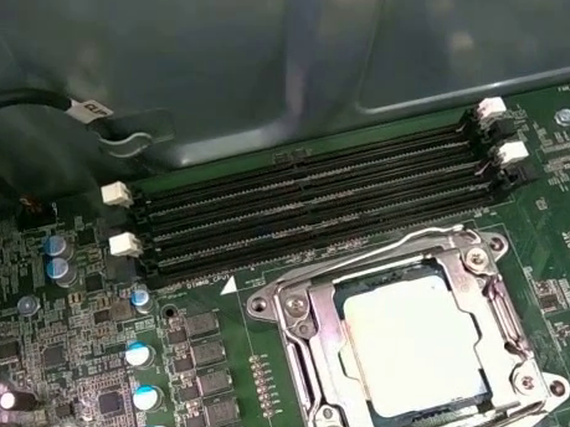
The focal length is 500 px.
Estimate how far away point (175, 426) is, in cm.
16.8
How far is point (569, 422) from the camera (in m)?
0.17
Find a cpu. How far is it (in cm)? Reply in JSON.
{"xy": [415, 339], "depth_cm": 17.0}
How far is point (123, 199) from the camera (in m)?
0.18
